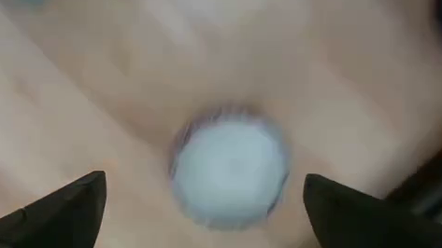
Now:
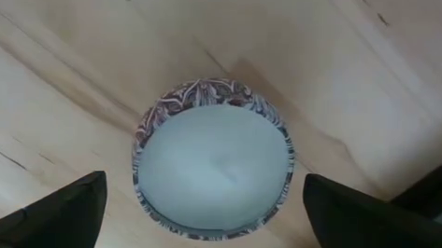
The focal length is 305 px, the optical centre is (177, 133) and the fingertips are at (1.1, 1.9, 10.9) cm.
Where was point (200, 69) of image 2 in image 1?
[220, 100]
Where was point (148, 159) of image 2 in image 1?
[182, 163]
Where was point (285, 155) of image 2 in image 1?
[280, 159]
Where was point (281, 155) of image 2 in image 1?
[278, 159]
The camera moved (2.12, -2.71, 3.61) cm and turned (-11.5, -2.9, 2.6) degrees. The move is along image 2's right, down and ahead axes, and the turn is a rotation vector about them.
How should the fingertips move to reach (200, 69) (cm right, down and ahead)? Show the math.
In image 1: (220, 100)
Lens distortion: small
Without the rotation = (220, 100) rotated by (11.5, 2.9, -2.6) degrees = (235, 33)
Parallax in y = 33 − 69 = -36 px
Pixels from centre = 33 − 133 = -100 px
Depth = (focal length × move down − pixels from centre × move ahead) ÷ parallax = (305 × (-2.71) − (-100) × 3.61) ÷ (-36) = (-826.55 − (-361)) ÷ (-36) = -465.55 ÷ (-36) = 12.9 cm
Right of the camera = (x − centre x) × depth ÷ focal length = (200 − 177) × 12.9 ÷ 305 = 1.0 cm
Down from the camera = (y − centre y) × depth ÷ focal length = (69 − 133) × 12.9 ÷ 305 = -2.7 cm
Offset = (right, down, depth) − fingertips = (1.0, -2.7, 12.9) − (1.1, 1.9, 10.9) = (-0.1, -4.6, 2.0) cm
Between the fingers? no
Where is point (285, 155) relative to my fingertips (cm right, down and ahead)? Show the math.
In image 1: (280, 159)
Lens distortion: small
Without the rotation = (280, 159) rotated by (11.5, 2.9, -2.6) degrees = (298, 92)
Parallax in y = 92 − 155 = -63 px
Pixels from centre = 92 − 133 = -41 px
Depth = (focal length × move down − pixels from centre × move ahead) ÷ parallax = (305 × (-2.71) − (-41) × 3.61) ÷ (-63) = (-826.55 − (-148.01)) ÷ (-63) = -678.54 ÷ (-63) = 10.8 cm
Right of the camera = (x − centre x) × depth ÷ focal length = (285 − 177) × 10.8 ÷ 305 = 3.8 cm
Down from the camera = (y − centre y) × depth ÷ focal length = (155 − 133) × 10.8 ÷ 305 = 0.8 cm
Offset = (right, down, depth) − fingertips = (3.8, 0.8, 10.8) − (1.1, 1.9, 10.9) = (2.7, -1.1, -0.1) cm
Between the fingers? maybe
